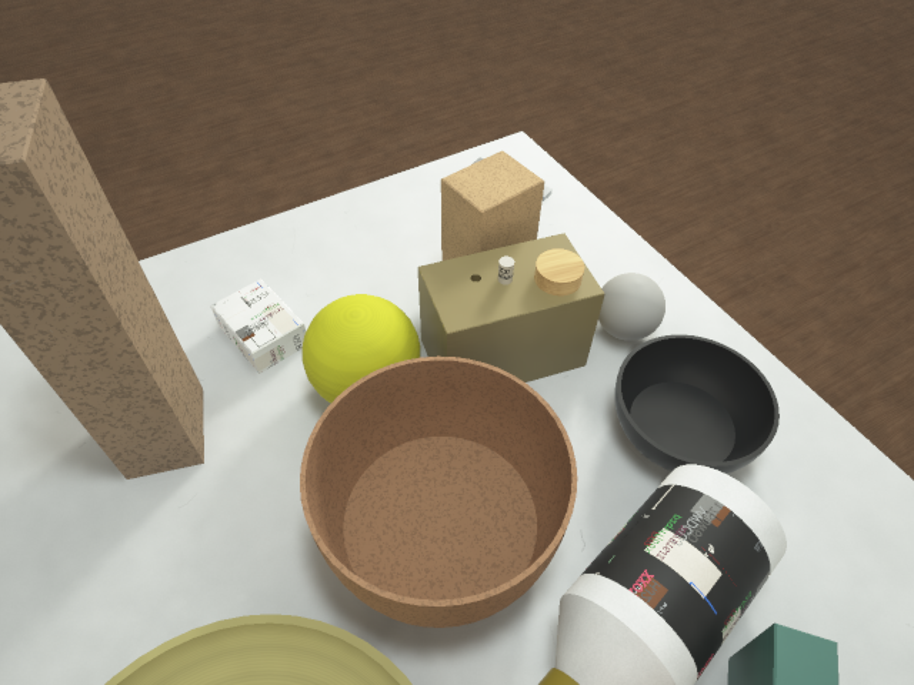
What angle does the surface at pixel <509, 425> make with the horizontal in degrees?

79

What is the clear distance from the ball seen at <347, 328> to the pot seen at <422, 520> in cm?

0.4

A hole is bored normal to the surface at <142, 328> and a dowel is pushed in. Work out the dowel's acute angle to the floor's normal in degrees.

90

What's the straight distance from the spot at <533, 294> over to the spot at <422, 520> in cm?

13.4

